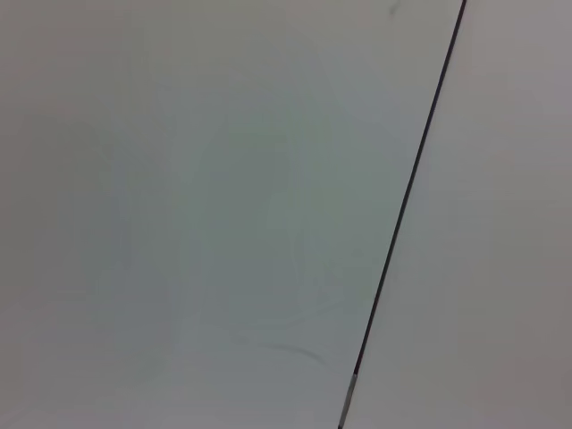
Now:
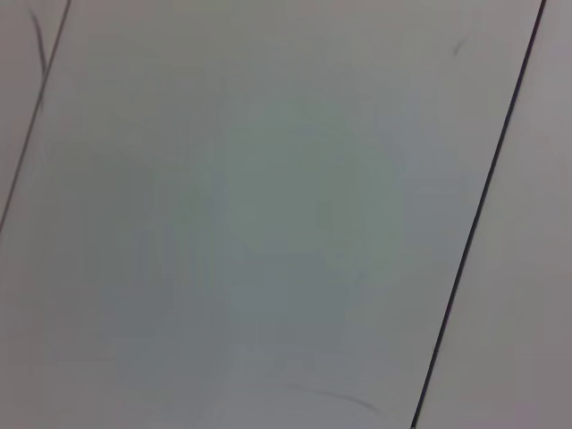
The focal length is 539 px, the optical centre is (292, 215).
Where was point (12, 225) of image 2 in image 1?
out of view
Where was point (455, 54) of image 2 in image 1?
[391, 19]
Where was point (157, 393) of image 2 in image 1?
[109, 355]
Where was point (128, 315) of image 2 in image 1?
[76, 281]
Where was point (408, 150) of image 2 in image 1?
[348, 113]
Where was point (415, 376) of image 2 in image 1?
[355, 327]
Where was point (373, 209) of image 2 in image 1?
[315, 171]
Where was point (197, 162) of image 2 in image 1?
[141, 127]
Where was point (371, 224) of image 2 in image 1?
[313, 186]
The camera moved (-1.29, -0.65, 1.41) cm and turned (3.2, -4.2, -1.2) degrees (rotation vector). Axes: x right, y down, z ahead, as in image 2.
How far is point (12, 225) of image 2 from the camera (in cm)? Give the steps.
Match in image 1: out of view, so can't triangulate
Depth ≈ 49.6 cm
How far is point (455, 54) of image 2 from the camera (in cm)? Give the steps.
Match in image 1: (391, 19)
Lens distortion: small
With the camera's turn undone = (391, 19) rotated by (-3.2, 4.2, 1.2) degrees = (434, 52)
Disparity in x = 434 − 455 = -21 px
Pixels from centre = 434 − 292 = 142 px
Depth = (focal length × move right − pixels from centre × move ahead) / disparity = (539 × (-1.29) − 142 × 1.41) / (-21) = (-695.31 − 200.22) / (-21) = -895.53 / (-21) = 42.6 cm
